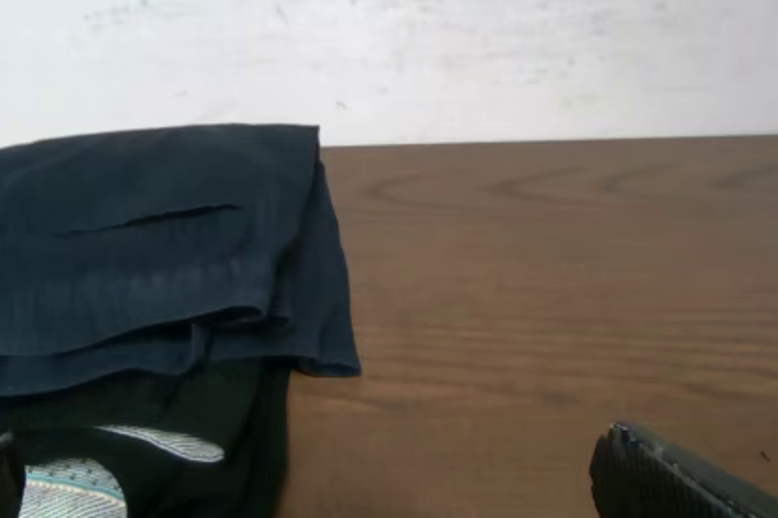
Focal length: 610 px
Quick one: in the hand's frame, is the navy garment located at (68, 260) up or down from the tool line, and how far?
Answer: down by 7.4 centimeters
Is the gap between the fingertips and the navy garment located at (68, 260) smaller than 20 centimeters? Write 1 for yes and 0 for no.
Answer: 0
